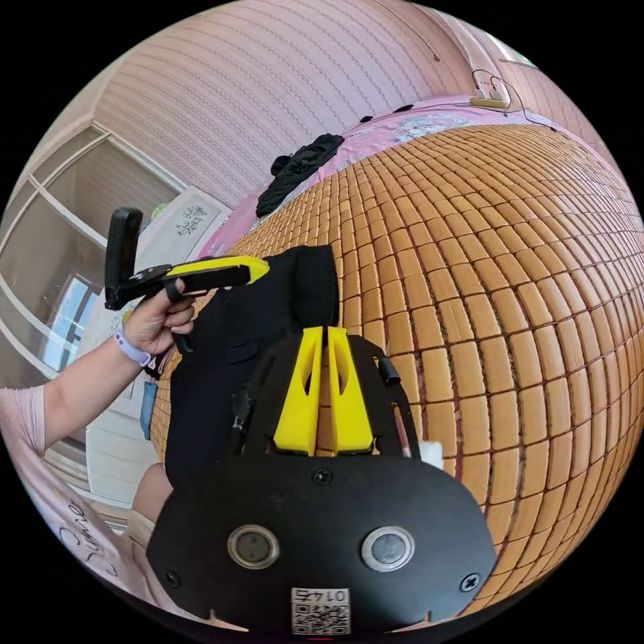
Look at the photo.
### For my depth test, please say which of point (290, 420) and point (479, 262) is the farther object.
Point (479, 262)

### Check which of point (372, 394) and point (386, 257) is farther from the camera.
Point (386, 257)

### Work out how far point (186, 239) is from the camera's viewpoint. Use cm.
119.1 centimetres

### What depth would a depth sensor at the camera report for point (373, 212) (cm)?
26.0 centimetres

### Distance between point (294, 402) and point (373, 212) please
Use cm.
30.0 centimetres

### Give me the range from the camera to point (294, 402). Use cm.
7.1 centimetres

